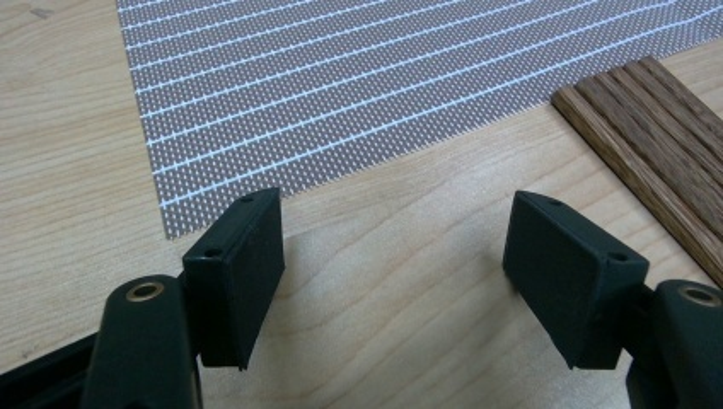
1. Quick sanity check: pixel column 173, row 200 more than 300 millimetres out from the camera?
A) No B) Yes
A
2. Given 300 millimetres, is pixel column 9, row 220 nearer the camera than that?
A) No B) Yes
B
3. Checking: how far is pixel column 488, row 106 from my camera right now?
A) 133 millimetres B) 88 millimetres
A
